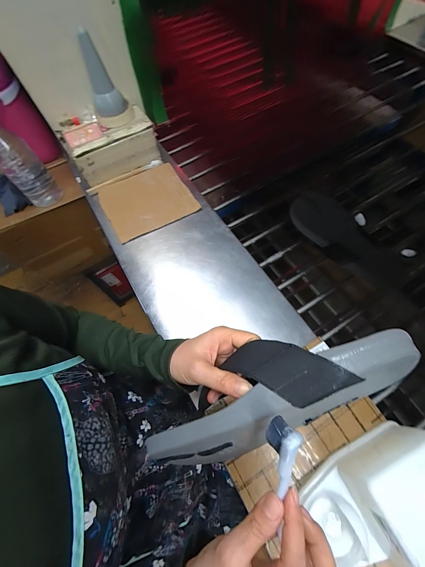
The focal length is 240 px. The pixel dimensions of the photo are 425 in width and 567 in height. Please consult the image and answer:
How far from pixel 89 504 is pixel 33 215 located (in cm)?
75.0

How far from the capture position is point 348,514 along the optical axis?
272 mm

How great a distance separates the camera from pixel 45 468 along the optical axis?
17.9 centimetres

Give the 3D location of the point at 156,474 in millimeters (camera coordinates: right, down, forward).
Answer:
(-81, 275, 348)

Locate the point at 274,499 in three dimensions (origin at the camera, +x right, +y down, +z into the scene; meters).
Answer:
(0.048, 0.168, 0.188)

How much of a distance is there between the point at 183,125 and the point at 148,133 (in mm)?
262

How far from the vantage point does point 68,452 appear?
20.0cm

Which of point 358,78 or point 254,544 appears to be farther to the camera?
point 358,78

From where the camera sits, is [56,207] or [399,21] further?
[399,21]

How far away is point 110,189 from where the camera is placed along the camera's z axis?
23.38 inches

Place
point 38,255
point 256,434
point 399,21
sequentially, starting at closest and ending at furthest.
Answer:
point 256,434 < point 38,255 < point 399,21

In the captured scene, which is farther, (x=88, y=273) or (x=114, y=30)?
(x=88, y=273)

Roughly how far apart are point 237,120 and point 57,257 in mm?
760

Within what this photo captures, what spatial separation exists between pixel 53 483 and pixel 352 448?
0.354 meters

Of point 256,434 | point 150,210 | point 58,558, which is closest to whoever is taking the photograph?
point 58,558

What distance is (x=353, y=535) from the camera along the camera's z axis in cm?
28.7

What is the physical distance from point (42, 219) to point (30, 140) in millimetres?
221

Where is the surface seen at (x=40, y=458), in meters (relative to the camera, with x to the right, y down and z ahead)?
(-0.127, 0.130, 0.179)

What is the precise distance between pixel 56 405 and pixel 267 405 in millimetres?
181

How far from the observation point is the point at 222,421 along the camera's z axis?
0.202 metres

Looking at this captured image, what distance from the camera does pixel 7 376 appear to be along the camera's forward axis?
0.189 metres

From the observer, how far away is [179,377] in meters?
0.249

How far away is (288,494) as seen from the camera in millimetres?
189
